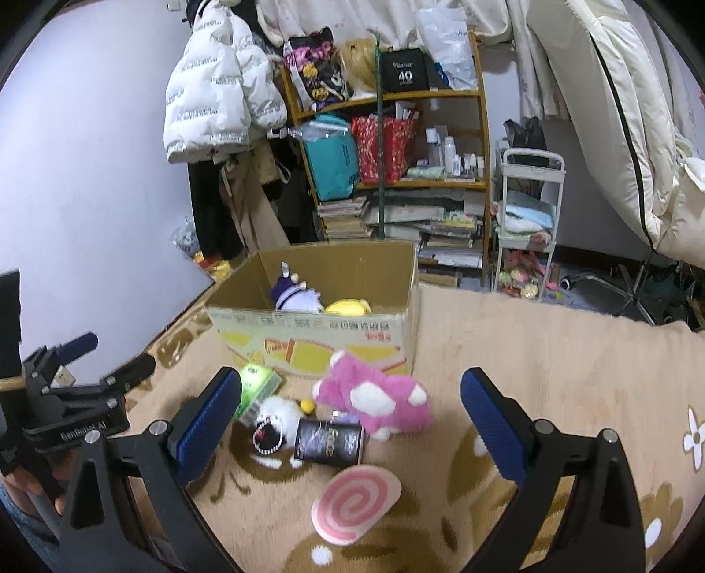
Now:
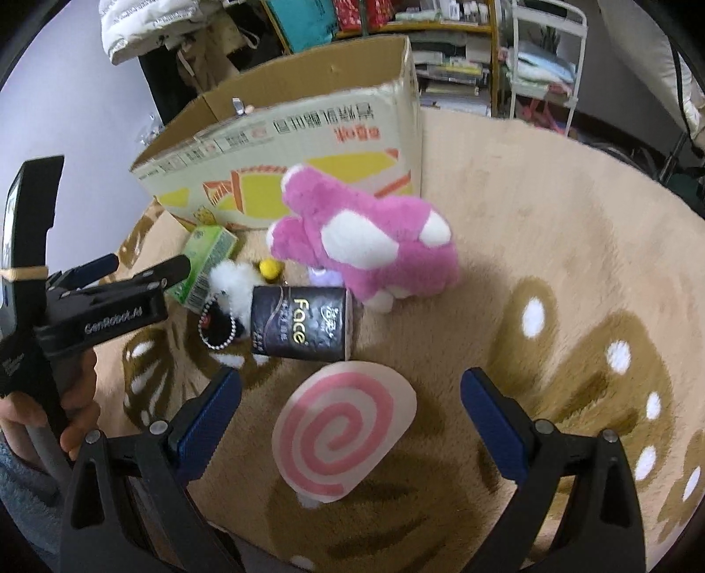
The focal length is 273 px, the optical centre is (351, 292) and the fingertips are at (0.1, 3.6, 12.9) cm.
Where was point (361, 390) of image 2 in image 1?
[369, 479]
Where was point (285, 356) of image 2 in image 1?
[316, 462]
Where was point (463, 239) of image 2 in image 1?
[438, 396]
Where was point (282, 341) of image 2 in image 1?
[317, 453]
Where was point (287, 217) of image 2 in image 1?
[328, 379]
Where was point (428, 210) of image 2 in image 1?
[414, 384]
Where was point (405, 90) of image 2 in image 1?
[409, 315]
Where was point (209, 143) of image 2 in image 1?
[281, 319]
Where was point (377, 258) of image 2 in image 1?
[382, 411]
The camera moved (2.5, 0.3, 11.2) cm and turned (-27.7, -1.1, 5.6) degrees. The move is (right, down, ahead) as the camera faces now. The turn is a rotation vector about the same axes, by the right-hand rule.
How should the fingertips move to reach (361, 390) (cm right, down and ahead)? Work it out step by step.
Same point in image 1: (369, 479)
Lens distortion: too large to triangulate
Estimated depth ~ 11.6 cm
Right of the camera = (x - centre x) * depth / focal length = (361 - 351) * 11.6 / 273 = 0.4 cm
Down from the camera = (y - centre y) * depth / focal length = (390 - 292) * 11.6 / 273 = 4.2 cm
Offset = (right, down, depth) - fingertips = (0.4, 4.2, 11.6) - (0.1, 3.6, 12.9) = (0.3, 0.6, -1.3) cm
If I closed now, would that point be between the fingertips? yes
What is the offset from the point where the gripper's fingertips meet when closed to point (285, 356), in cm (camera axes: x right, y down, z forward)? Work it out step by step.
Same point in image 1: (316, 462)
Lens distortion: large, but it has little effect on this depth
Corrected for the turn = (316, 462) rotated by (27.7, 1.1, -5.6) degrees = (335, 314)
Parallax in x = 335 - 285 = 50 px
Pixels from centre = 335 - 351 = -16 px
Depth = (focal length * move right - pixels from centre * move ahead) / parallax = (273 * 2.5 - (-16) * 11.2) / 50 = (682.5 - (-179.2)) / 50 = 861.7 / 50 = 17.2 cm
Right of the camera ~ -4.3 cm
Down from the camera ~ 4.2 cm
Offset = (right, down, depth) - fingertips = (-4.3, 4.2, 17.2) - (0.1, 3.6, 12.9) = (-4.4, 0.6, 4.3) cm
If I closed now, would that point be between the fingertips? no
